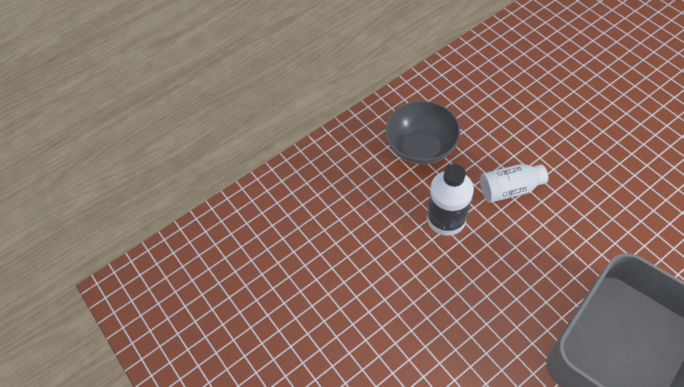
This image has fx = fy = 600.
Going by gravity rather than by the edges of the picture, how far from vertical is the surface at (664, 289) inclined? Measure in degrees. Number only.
0

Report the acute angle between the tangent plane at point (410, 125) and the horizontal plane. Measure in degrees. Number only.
46

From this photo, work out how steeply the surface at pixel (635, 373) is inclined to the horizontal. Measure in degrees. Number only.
0

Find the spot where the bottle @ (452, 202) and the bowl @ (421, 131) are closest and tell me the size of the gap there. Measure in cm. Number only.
5

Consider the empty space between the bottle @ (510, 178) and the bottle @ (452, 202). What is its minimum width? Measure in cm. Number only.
4

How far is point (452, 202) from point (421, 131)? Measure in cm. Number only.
22

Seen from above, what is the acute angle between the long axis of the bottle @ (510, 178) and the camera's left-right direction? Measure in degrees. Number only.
14

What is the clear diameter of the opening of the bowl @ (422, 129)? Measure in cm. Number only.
12

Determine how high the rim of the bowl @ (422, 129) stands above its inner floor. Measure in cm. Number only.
4

